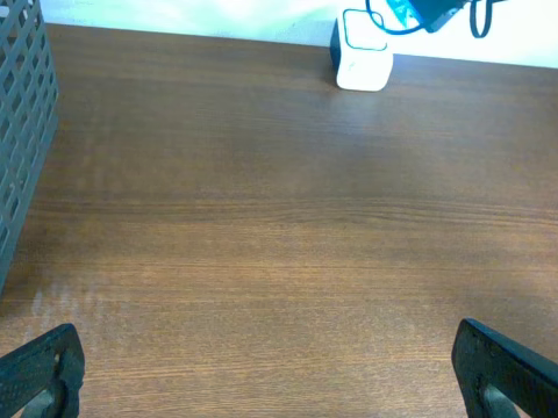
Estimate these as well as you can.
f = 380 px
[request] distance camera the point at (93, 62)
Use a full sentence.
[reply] The distance from the camera to the point at (93, 62) comes out to 59.6 cm.
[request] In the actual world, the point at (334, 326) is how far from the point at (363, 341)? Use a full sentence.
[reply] The vector from the point at (334, 326) to the point at (363, 341) has a length of 3.2 cm.
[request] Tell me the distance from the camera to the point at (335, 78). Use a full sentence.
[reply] Relative to the camera, the point at (335, 78) sits at a depth of 66.7 cm.
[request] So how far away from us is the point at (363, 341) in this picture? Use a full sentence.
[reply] From the viewpoint of this photo, the point at (363, 341) is 38.4 cm away.
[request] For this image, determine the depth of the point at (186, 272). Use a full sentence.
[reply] In this image, the depth of the point at (186, 272) is roughly 39.9 cm.
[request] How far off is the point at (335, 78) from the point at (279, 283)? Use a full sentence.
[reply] The distance separating the point at (279, 283) and the point at (335, 78) is roughly 41.7 cm.
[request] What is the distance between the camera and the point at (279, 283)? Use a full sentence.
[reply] In this image, the depth of the point at (279, 283) is roughly 40.8 cm.
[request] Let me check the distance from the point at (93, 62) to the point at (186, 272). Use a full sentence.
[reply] The estimated distance from the point at (186, 272) to the point at (93, 62) is 41.3 cm.
